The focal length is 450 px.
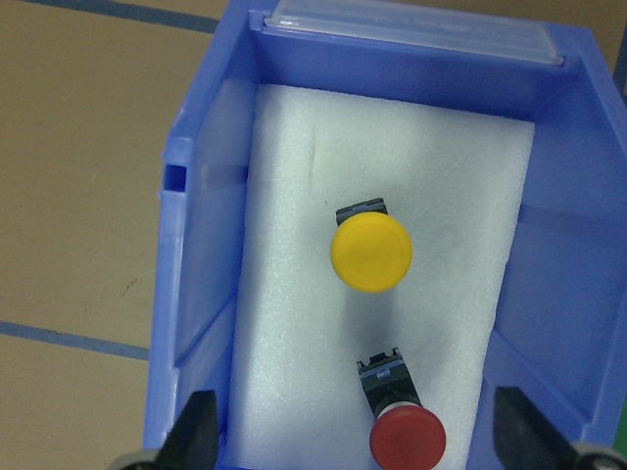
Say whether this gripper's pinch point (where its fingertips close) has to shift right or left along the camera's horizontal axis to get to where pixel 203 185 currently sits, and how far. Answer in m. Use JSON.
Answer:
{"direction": "left", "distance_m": 0.062}

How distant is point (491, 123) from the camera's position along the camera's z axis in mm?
269

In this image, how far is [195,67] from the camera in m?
0.294

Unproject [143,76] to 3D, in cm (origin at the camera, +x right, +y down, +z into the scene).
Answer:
(-11.4, -10.3, 29.7)

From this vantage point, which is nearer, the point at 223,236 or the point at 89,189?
the point at 223,236

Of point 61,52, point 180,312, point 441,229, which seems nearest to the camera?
point 180,312

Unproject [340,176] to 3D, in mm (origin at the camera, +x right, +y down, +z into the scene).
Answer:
(13, -34, 270)

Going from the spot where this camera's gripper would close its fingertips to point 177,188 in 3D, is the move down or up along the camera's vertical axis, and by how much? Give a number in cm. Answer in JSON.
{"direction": "up", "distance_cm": 7.7}

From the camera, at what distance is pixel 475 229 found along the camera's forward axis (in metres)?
0.271

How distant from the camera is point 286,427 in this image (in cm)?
29.2

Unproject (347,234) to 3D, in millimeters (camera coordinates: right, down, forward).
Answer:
(14, 0, 210)

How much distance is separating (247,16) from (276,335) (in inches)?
7.14

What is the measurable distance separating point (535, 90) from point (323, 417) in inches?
9.07

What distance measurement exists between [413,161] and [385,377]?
13.1cm

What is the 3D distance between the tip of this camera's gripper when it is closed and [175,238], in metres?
0.094

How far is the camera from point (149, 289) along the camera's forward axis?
319 mm

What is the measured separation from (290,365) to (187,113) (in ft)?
0.553

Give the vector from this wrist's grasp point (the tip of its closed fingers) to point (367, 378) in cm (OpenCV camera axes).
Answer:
(1.9, 2.9, 11.5)

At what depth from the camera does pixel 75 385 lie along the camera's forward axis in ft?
1.094

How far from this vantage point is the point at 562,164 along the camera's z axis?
0.235 m

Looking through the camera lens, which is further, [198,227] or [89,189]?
[89,189]

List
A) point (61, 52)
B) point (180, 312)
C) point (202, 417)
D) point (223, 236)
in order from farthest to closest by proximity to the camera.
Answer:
point (61, 52) > point (223, 236) > point (180, 312) > point (202, 417)

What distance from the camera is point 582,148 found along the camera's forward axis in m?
0.219

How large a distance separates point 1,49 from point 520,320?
36.9 cm

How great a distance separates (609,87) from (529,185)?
2.68 inches

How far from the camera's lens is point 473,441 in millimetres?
291

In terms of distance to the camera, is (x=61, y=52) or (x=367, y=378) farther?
(x=61, y=52)
